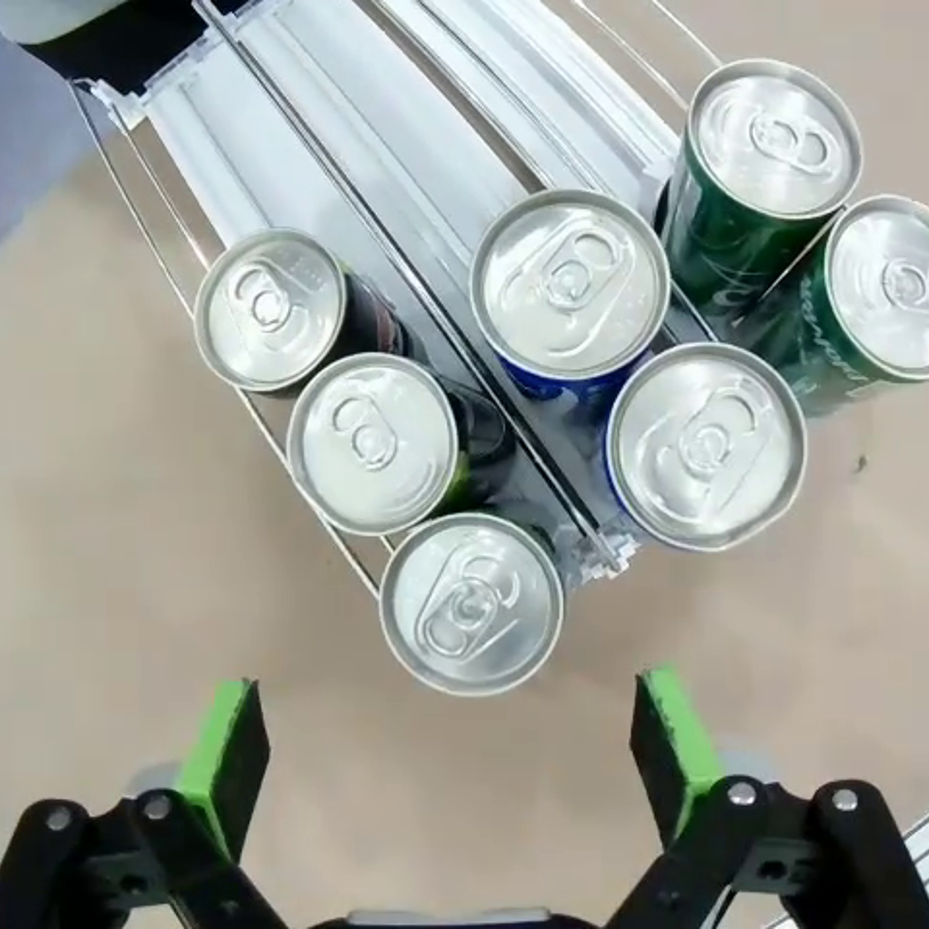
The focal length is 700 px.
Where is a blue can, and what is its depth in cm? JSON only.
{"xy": [569, 281], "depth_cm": 17.2}
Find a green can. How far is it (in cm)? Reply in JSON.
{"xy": [767, 165], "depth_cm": 16.2}
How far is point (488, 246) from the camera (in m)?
0.177
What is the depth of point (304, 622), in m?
0.334
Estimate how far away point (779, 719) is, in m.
0.291
